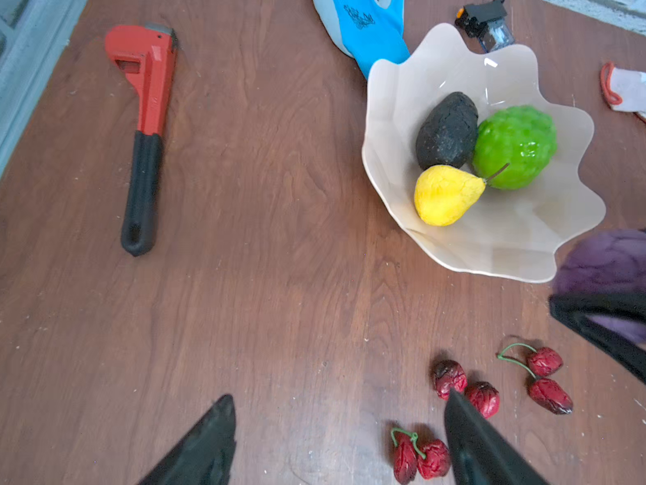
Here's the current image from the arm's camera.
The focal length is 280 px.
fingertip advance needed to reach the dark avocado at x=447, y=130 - 22.2 cm.
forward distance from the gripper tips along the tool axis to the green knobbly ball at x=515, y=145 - 21.1 cm.
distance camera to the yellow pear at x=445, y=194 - 24.9 cm.
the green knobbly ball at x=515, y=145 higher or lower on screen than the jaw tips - Higher.
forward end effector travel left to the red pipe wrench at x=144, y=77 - 25.1 cm.
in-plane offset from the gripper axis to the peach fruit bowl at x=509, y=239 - 17.2 cm right, 3.1 cm down.
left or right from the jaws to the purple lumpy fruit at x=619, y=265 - Right.
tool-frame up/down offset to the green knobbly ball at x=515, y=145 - 5.1 cm up.
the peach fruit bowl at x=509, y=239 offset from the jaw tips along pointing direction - 18.9 cm.
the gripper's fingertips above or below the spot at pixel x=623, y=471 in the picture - Above.
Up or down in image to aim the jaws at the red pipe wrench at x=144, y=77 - Up.
